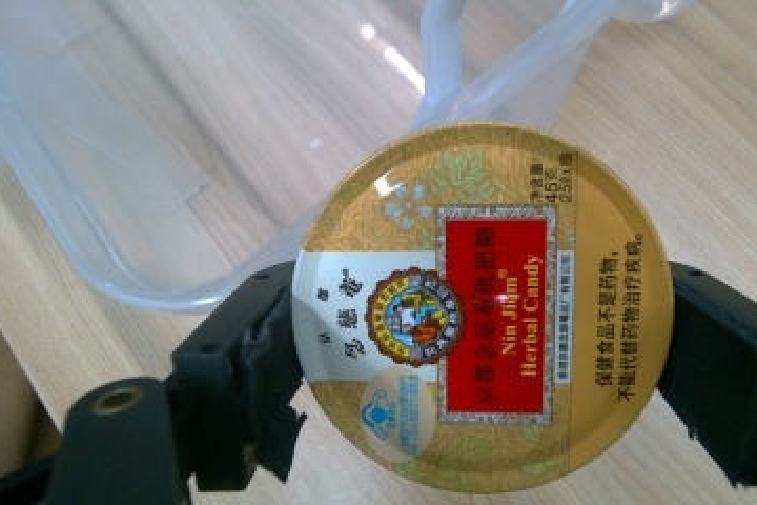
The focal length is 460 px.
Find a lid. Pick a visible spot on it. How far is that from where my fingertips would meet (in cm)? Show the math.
Where the fingertips would meet: at (468, 279), depth ≈ 11.2 cm
Lid: at (484, 278), depth ≈ 7.9 cm
Ahead = object depth - fingertip depth = 7.9 - 11.2 = -3.3 cm
Right of the fingertips ≈ 0.0 cm
Down from the fingertips ≈ -0.2 cm
Total distance = √(ahead² + right² + down²) = √((-3.3)² + 0.0² + (-0.2)²) = 3.3 cm
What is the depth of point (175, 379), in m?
0.064
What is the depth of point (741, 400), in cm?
6.7
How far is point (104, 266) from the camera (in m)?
0.219
